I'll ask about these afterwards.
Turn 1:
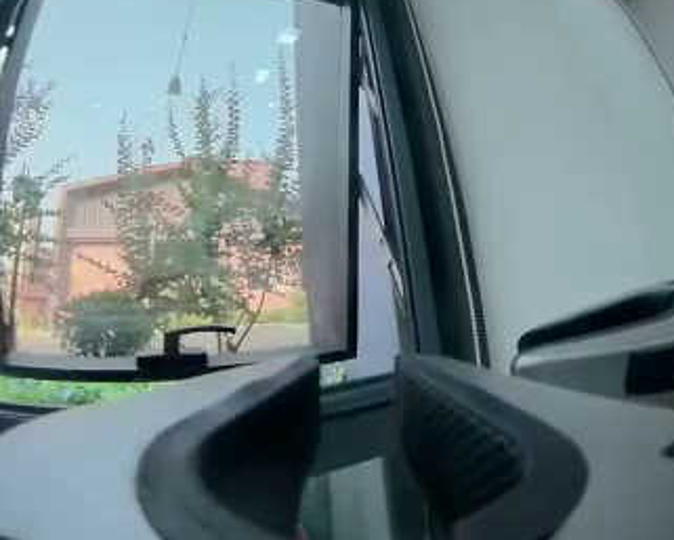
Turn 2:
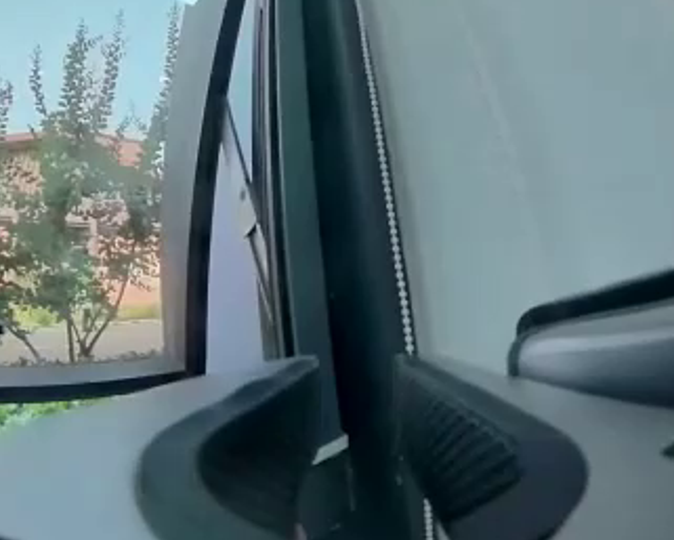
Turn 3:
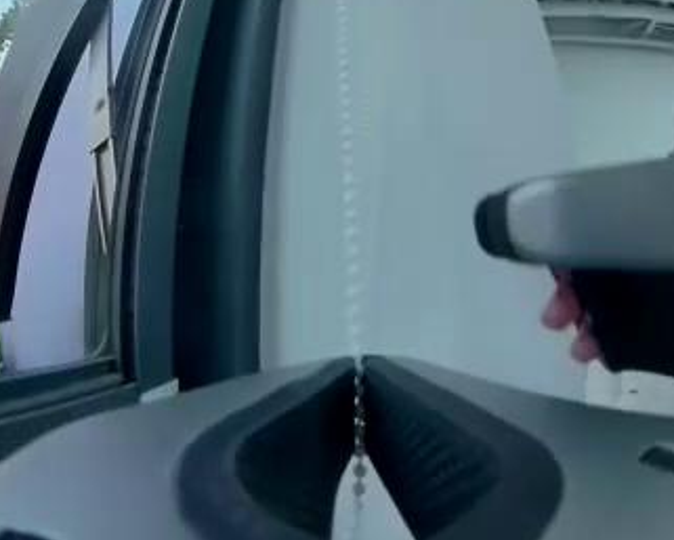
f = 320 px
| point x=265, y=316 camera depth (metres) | 0.237 |
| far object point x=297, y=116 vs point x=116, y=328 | point x=297, y=116 |
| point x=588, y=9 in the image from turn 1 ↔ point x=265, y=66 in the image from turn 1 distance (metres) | 0.533 |
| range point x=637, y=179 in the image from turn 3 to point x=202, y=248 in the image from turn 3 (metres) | 0.226 |
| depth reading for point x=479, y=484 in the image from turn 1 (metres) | 0.071 |
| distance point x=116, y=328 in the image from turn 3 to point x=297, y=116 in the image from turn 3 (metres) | 0.196 |
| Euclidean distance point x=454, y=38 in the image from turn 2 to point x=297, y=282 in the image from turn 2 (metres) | 0.219 |
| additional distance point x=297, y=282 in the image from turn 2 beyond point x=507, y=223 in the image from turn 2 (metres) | 0.033 |
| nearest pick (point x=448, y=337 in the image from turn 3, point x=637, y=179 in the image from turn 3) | point x=637, y=179 in the image from turn 3 |
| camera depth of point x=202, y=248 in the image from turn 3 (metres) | 0.210 |
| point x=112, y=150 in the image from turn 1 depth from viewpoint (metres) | 0.444 |
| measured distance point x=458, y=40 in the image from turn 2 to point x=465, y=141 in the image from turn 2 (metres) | 0.083 |
